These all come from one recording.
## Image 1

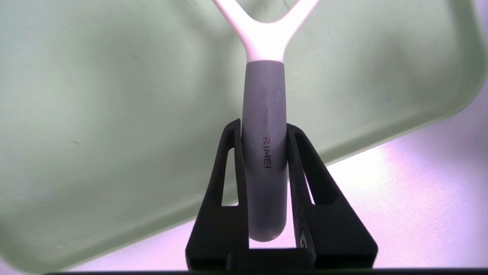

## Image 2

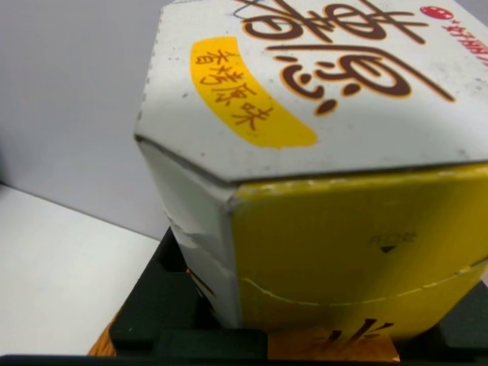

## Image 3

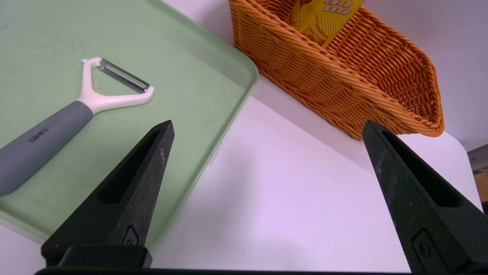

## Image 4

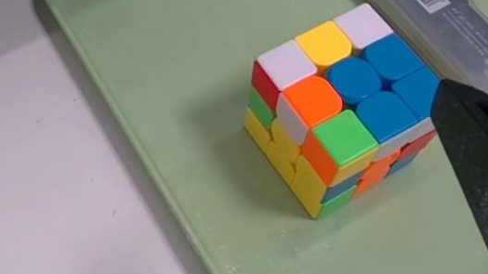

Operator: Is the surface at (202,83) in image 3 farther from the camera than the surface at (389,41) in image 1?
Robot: Yes
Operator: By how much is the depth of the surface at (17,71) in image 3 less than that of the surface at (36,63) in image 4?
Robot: 8.9 cm
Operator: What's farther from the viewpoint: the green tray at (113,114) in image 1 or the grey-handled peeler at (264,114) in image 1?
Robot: The green tray
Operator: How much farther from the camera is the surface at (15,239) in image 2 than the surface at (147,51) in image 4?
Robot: 5.7 cm
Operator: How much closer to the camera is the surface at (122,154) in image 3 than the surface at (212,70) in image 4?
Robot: 9.2 cm
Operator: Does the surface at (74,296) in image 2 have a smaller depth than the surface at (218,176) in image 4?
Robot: No
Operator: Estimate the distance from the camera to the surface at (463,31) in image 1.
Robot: 17.1 cm
